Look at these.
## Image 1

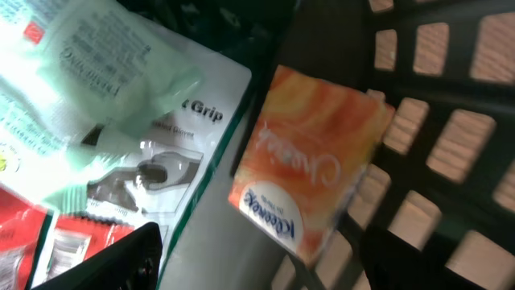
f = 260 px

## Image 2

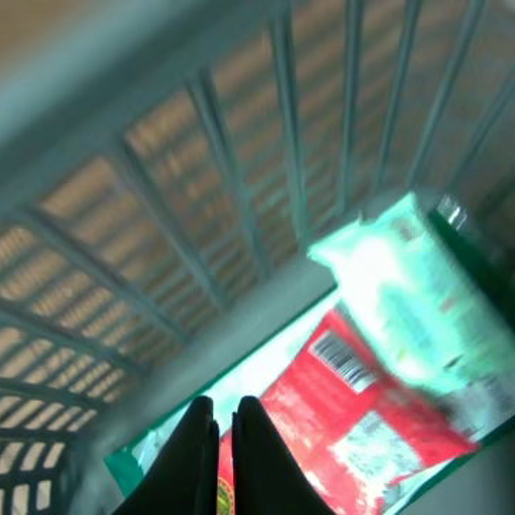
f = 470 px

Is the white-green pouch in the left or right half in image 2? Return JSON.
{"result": "right"}
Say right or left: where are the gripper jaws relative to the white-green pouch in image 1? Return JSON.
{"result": "right"}
